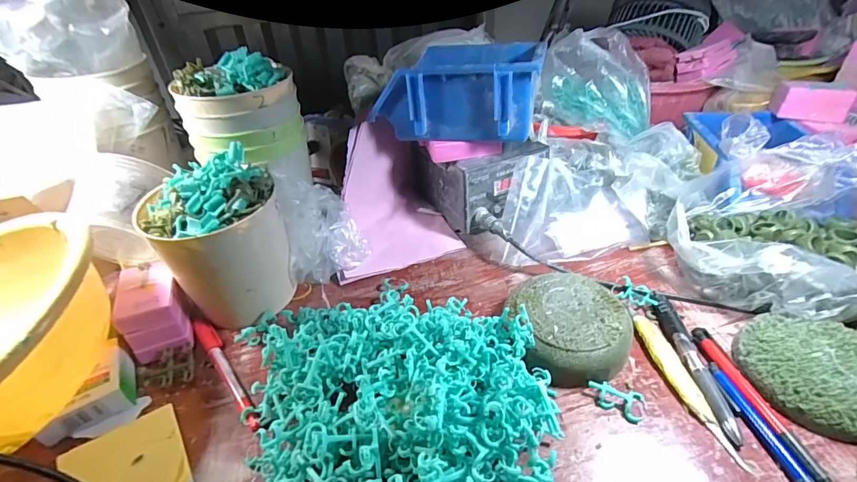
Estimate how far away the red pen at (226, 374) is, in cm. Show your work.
Edges: (198, 319), (259, 427)
Physical size across the line of sight ≈ 10.6 cm
Size in pixels = √((259 − 198)² + (427 − 319)²) = 124 px
Focal length ≈ 420 px
Distance from the camera = focal length × physical size / size in pixels = 420 × 10.6 / 124 = 35.9 cm
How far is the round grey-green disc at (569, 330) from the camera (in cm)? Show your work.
Edges: (504, 306), (626, 306)
Physical size across the line of sight ≈ 10.5 cm
Size in pixels = 626 − 504 = 122 px
Distance from the camera = focal length × physical size / size in pixels = 420 × 10.5 / 122 = 36.1 cm
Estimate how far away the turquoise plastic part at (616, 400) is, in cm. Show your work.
Edges: (588, 386), (644, 405)
Physical size across the line of sight ≈ 4.6 cm
Size in pixels = √((644 − 588)² + (405 − 386)²) = 59 px
Distance from the camera = focal length × physical size / size in pixels = 420 × 4.6 / 59 = 32.7 cm
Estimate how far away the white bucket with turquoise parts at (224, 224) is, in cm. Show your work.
Edges: (174, 165), (285, 306)
Physical size across the line of sight ≈ 16.5 cm
Size in pixels = √((285 − 174)² + (306 − 165)²) = 179 px
Distance from the camera = focal length × physical size / size in pixels = 420 × 16.5 / 179 = 38.7 cm
